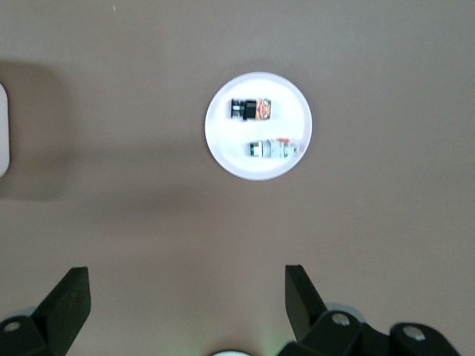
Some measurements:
<question>Considering only down and up in the image, which one brings the gripper closer to the green cap located at [271, 150]?
A) down B) up</question>
<answer>B</answer>
<question>Should the gripper translate right or left in the image frame to increase separation from the orange switch located at [252, 108]?
A) left B) right</question>
<answer>A</answer>
<question>To move the green cap located at [271, 150] onto the spot where the orange switch located at [252, 108] is, which way and how far in camera left/right, up/down and forward/back?
A) left 2.9 cm, down 7.2 cm, forward 2.0 cm B) right 2.9 cm, up 7.2 cm, forward 2.0 cm C) left 2.9 cm, up 7.2 cm, forward 2.0 cm D) right 2.9 cm, down 7.2 cm, forward 2.0 cm</question>
<answer>C</answer>
<question>For the gripper to avoid the small white plate located at [224, 145], is the correct image-space direction down or up?
A) up B) down</question>
<answer>B</answer>
<question>Which direction should the gripper move sideways to line up with the small white plate located at [224, 145]?
A) right B) left</question>
<answer>A</answer>
